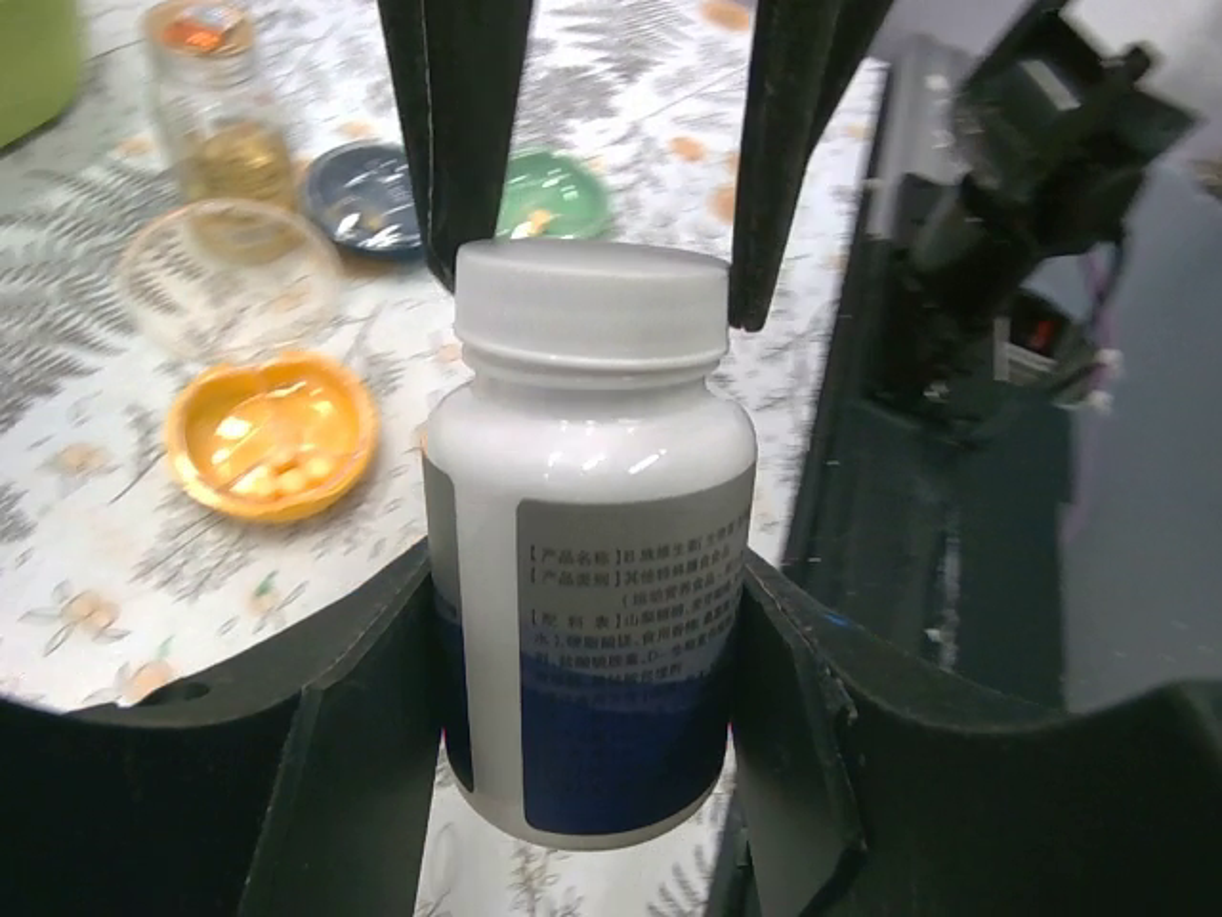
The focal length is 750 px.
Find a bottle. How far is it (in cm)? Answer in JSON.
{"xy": [592, 472], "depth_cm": 9.2}
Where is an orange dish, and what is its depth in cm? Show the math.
Location: (270, 440)
Edges: (171, 460), (377, 420)
Apparent size = √((377 − 171)² + (460 − 420)²) = 210 px
Actual size ≈ 7.4 cm
Distance = focal length × actual size ÷ apparent size = 750 × 7.4 ÷ 210 = 26.4 cm
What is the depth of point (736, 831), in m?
0.26
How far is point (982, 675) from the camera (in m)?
0.31
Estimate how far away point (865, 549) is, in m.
0.33
